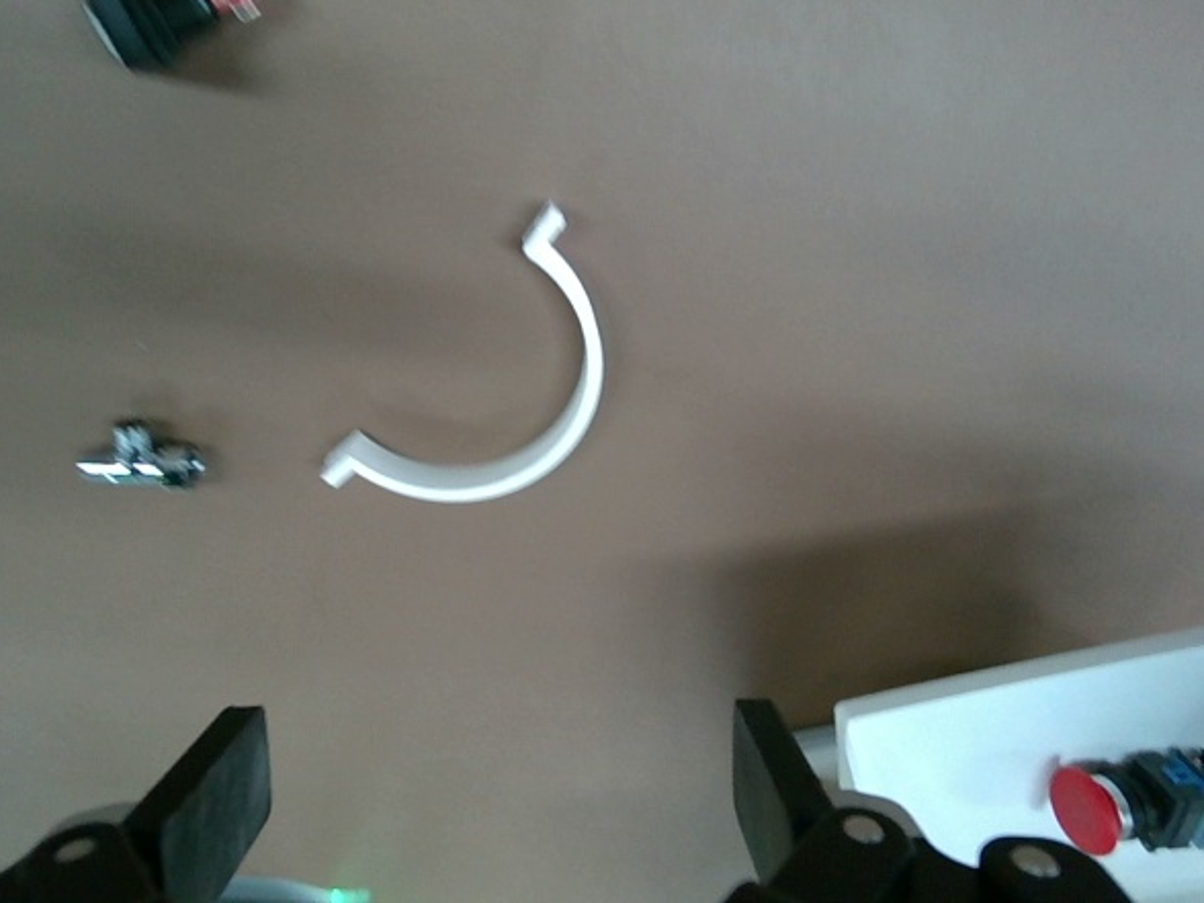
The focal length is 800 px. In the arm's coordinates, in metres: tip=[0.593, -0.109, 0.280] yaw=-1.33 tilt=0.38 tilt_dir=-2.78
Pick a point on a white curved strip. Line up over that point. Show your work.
White curved strip: pixel (359, 457)
Where the gripper would land: (507, 298)
Offset right in the image: about -0.087 m
Offset up in the image: about -0.085 m
Image right, in the arm's axes = (cos(yaw), sin(yaw)) = (cos(-1.33), sin(-1.33)) = (0.238, -0.971)
Image up, in the arm's axes = (-sin(yaw), cos(yaw)) = (0.971, 0.238)
Move = offset right * image right + offset up * image up = -0.087 * (0.238, -0.971) + (-0.085) * (0.971, 0.238) = (-0.103, 0.064) m
Goal = tip + move = (0.593, -0.109) + (-0.103, 0.064) = (0.490, -0.045) m
Length of the move = sqrt((-0.103)^2 + 0.064^2) = 0.121 m
Lined up already (within 0.02 m)? 0.121 >= 0.02, so no
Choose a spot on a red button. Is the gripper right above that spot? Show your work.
Red button: pixel (1088, 811)
Where the gripper would land: (507, 298)
Offset right in the image: about 0.278 m
Offset up in the image: about -0.224 m
Image right, in the arm's axes = (cos(yaw), sin(yaw)) = (cos(-1.33), sin(-1.33)) = (0.238, -0.971)
Image up, in the arm's axes = (-sin(yaw), cos(yaw)) = (0.971, 0.238)
Move = offset right * image right + offset up * image up = 0.278 * (0.238, -0.971) + (-0.224) * (0.971, 0.238) = (-0.151, -0.323) m
Goal = tip + move = (0.593, -0.109) + (-0.151, -0.323) = (0.442, -0.432) m
Length of the move = sqrt((-0.151)^2 + (-0.323)^2) = 0.357 m
Lined up (within 0.02 m)? 0.357 >= 0.02, so no
